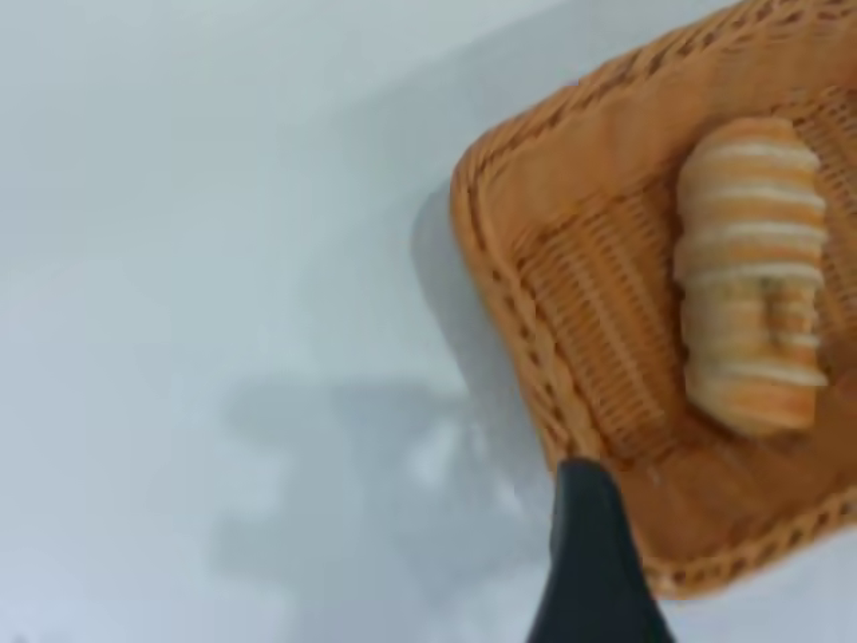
will need to grip the bread seen at column 749, row 276, how wide is it
63 mm.
how long is the bread seen at column 749, row 276
143 mm.
I want to know how far the bread seen at column 749, row 276 is from the camera.
358 mm.
